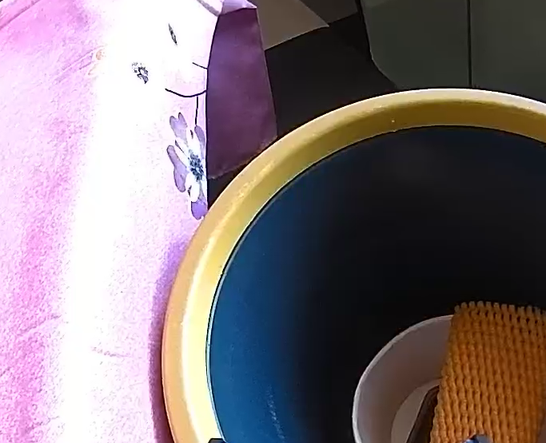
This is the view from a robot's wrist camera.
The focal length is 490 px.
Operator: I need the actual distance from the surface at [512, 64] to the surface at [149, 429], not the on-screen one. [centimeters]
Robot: Approx. 62.6 centimeters.
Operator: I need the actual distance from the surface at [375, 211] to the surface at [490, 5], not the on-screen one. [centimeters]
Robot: Approx. 48.1 centimeters.
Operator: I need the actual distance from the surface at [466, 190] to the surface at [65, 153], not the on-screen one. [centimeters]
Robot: Approx. 19.7 centimeters.
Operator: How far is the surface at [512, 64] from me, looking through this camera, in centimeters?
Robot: Approx. 58.6 centimeters.
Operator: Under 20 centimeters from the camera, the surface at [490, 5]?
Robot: No.
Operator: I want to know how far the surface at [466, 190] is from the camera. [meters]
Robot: Approx. 0.240 meters.
